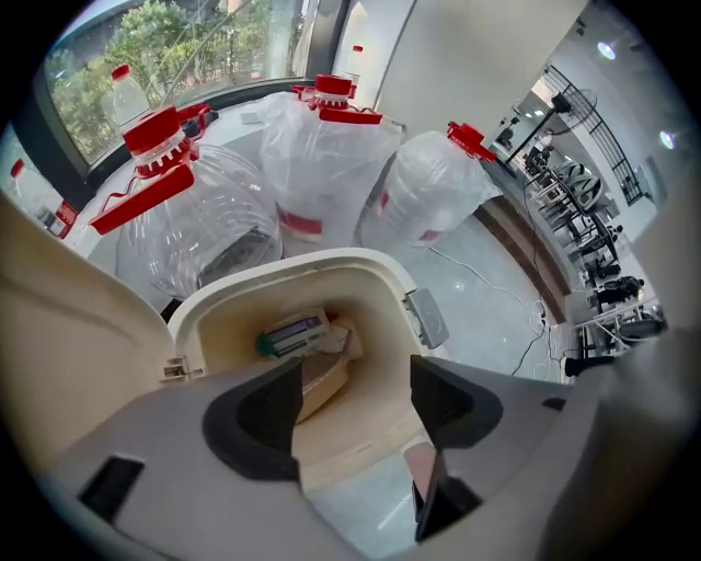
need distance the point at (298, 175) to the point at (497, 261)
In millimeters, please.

That's roughly 1290 mm.

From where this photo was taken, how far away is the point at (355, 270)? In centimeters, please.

Close to 18.8 cm.

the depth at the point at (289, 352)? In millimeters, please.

357 mm, roughly.

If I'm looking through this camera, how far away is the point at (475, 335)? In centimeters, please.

Somewhere near 67.7 cm.

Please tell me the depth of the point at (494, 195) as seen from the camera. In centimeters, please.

34.0 cm, roughly.

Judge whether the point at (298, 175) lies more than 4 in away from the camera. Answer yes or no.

yes

